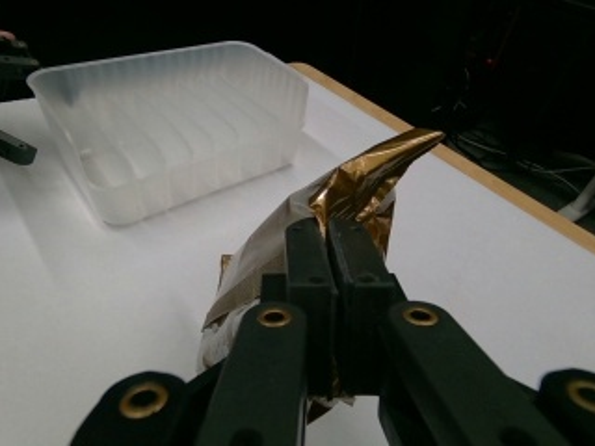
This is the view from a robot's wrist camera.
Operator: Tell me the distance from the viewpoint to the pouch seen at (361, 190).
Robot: About 12.8 cm.
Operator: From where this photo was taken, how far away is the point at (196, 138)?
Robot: It's roughly 47.1 cm from the lens.
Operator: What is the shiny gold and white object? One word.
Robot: Bag
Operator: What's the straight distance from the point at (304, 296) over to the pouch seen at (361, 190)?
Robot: 6.0 cm or so.
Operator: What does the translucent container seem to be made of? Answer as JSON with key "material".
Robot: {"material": "plastic"}
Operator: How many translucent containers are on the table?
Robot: Just one
